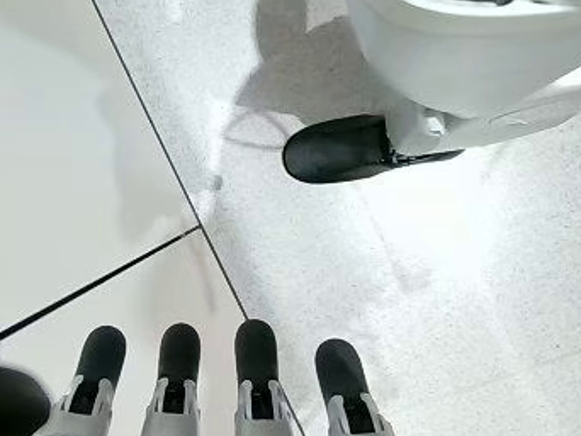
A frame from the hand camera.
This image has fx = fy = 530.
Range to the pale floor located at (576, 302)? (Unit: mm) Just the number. 629
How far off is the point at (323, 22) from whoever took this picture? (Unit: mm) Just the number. 585
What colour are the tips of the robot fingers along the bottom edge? Black
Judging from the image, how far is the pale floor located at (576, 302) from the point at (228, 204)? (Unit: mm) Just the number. 377
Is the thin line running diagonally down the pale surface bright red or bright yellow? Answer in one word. Neither
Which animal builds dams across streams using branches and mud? The beaver
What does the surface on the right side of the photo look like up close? It is pale with fine grey speckles all over.
